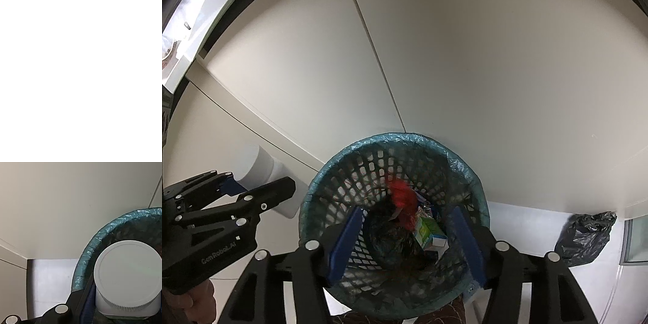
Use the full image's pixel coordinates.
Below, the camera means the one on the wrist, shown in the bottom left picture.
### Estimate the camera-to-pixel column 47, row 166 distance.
19.9 centimetres

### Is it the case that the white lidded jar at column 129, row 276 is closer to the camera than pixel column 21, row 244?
Yep

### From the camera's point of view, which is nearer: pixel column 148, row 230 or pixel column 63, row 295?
Pixel column 148, row 230

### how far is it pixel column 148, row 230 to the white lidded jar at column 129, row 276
26.6 centimetres

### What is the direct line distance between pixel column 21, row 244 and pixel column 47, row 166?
37.6 centimetres

